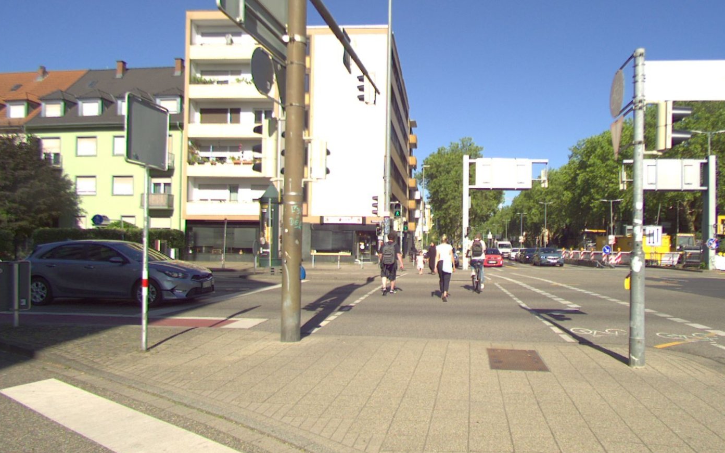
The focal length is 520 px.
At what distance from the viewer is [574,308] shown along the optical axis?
11150 millimetres

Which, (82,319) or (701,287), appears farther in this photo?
(701,287)

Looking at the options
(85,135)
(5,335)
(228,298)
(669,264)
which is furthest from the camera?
(85,135)

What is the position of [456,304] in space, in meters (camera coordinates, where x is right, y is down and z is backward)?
(2.25, 1.80, -12.15)

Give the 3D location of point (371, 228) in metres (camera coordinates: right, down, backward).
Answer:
(0.76, 0.15, -40.08)

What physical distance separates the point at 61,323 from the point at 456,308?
7.60 metres

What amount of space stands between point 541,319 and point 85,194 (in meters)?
40.8

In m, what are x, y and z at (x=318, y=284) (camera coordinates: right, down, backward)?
(-1.54, 1.99, -18.54)

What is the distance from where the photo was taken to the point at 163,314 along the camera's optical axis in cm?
1046

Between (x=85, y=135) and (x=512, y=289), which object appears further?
(x=85, y=135)

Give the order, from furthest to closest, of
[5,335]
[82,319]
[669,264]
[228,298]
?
1. [669,264]
2. [228,298]
3. [82,319]
4. [5,335]

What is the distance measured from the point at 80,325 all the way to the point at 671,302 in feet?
41.2

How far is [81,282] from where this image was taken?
11929 millimetres

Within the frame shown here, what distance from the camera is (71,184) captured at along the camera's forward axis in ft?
138

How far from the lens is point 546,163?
32.6 metres

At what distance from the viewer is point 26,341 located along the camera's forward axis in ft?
23.7

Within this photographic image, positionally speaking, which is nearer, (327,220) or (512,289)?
(512,289)

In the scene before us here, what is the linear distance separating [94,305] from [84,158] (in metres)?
34.0

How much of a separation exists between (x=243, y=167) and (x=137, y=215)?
30.5ft

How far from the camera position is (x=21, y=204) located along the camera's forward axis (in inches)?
1506

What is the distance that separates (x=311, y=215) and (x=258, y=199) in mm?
4116

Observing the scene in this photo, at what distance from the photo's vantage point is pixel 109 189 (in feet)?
135

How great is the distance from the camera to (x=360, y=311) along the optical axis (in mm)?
10862
